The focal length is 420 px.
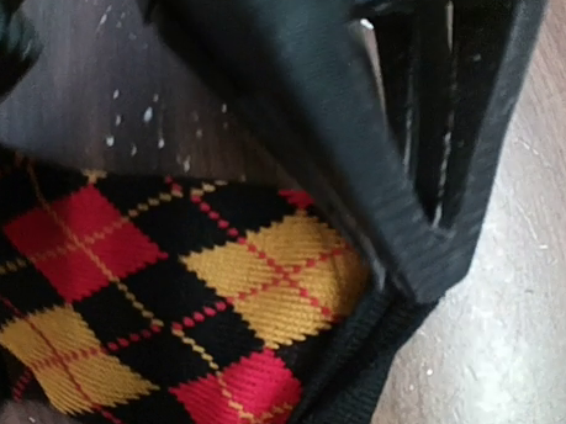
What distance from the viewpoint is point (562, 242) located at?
0.105 m

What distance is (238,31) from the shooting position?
0.152ft

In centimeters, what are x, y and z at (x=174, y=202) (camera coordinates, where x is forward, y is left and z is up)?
(11.5, 3.1, 0.3)

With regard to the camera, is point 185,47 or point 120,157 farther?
point 120,157

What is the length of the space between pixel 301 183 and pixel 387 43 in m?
0.041

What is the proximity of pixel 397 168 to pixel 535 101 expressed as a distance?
3.36 inches

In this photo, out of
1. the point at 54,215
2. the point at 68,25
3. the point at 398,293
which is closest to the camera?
the point at 398,293

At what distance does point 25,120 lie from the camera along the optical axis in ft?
0.435

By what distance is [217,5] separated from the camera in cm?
4.5

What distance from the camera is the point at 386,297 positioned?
94 millimetres

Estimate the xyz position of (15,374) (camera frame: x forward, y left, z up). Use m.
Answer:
(0.111, 0.089, -0.053)

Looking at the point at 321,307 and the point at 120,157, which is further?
the point at 120,157

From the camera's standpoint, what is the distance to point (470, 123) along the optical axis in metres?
0.070

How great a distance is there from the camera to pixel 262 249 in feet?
0.350

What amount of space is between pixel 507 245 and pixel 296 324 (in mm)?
64

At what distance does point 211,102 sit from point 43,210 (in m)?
0.063

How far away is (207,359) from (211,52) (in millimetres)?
75

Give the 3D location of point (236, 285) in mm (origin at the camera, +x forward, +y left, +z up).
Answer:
(105, 12, -19)

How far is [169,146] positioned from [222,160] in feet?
0.059

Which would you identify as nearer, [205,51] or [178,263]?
[205,51]

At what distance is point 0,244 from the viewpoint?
110 millimetres

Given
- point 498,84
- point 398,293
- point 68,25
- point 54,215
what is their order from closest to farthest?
point 498,84, point 398,293, point 54,215, point 68,25

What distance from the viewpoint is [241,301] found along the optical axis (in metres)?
0.104
